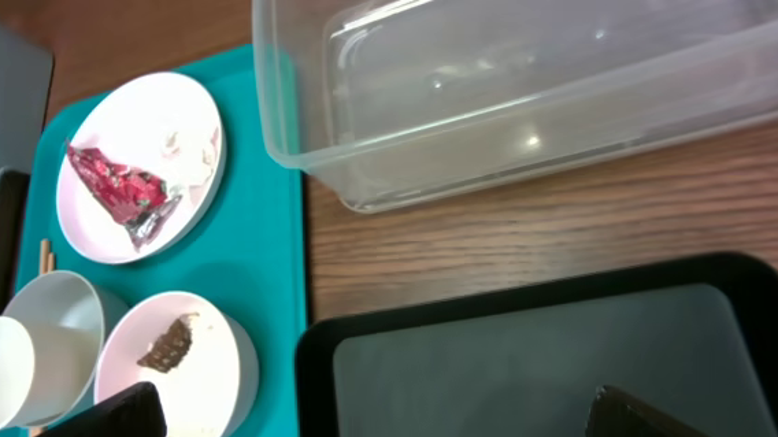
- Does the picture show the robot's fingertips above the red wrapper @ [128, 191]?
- No
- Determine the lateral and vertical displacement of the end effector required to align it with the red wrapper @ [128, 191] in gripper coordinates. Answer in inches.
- Left by 8.8 inches and down by 2.0 inches
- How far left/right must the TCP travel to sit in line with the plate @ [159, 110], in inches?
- Left by 8.2 inches
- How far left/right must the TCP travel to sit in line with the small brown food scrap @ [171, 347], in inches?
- Left by 6.1 inches
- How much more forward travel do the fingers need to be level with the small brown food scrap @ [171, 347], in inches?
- Approximately 7.9 inches
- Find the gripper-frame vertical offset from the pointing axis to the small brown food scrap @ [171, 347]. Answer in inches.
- Down by 5.5 inches
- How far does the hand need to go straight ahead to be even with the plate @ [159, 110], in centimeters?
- Approximately 36.9 centimeters
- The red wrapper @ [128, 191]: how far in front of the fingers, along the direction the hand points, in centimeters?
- Approximately 30.8 centimeters
